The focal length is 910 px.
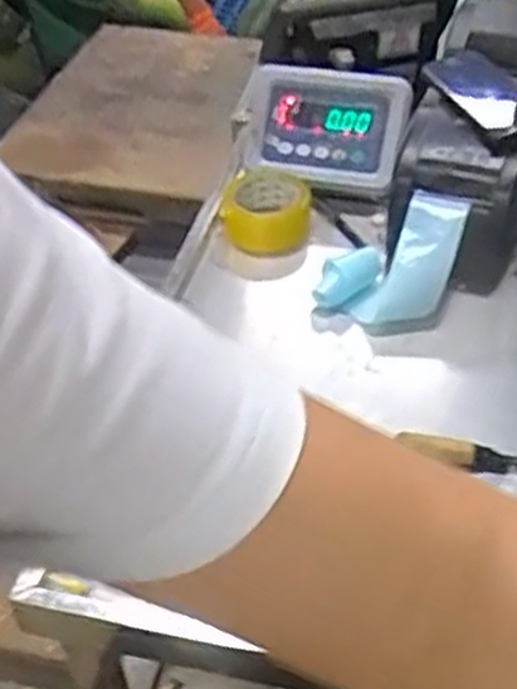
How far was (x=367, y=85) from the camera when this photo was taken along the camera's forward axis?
1172 mm

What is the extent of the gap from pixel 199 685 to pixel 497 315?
54.1 cm

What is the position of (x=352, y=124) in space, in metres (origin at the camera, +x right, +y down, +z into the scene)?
(0.115, -0.260, 1.175)

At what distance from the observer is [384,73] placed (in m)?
1.194

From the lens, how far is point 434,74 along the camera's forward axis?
1.168 m

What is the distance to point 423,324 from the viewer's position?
1.048 metres

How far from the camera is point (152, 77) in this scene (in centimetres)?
189.0

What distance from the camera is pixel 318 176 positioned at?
1.172m

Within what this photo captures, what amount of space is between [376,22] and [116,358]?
3.851 feet

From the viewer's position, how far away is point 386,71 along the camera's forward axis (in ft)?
3.921

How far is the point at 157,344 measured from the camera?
0.762ft

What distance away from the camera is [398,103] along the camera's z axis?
3.859ft

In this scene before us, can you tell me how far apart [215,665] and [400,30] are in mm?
925

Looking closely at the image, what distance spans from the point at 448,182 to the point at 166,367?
86.3 centimetres

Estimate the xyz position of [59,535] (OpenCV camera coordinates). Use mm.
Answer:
(-53, 51, 238)

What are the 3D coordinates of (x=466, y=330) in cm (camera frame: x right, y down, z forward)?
(23.6, -1.2, 105.1)
